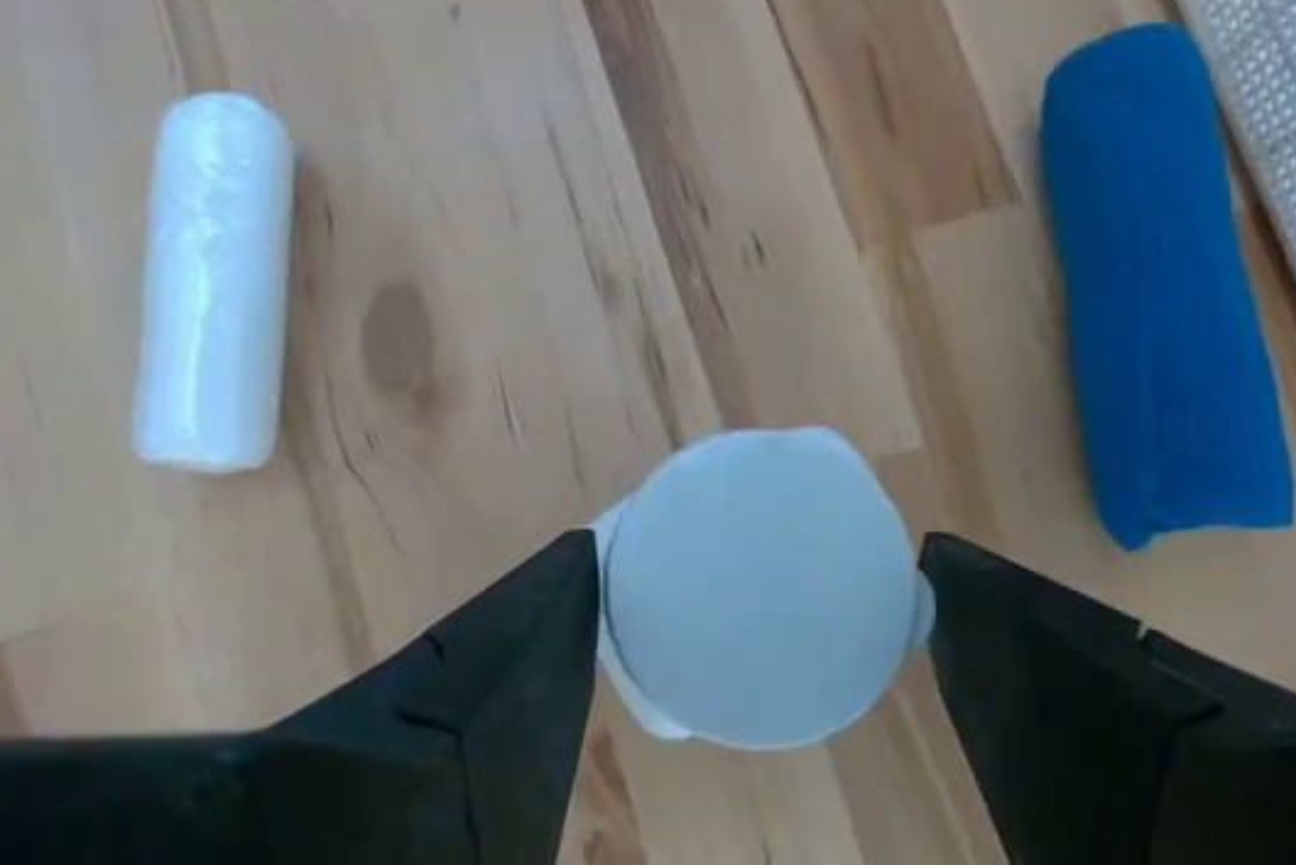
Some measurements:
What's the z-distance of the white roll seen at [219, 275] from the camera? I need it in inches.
6.3in
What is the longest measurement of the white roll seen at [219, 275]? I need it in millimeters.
81mm
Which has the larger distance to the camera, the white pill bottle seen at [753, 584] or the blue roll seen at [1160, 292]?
the blue roll
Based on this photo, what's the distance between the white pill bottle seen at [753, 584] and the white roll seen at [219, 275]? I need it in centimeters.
13.4cm
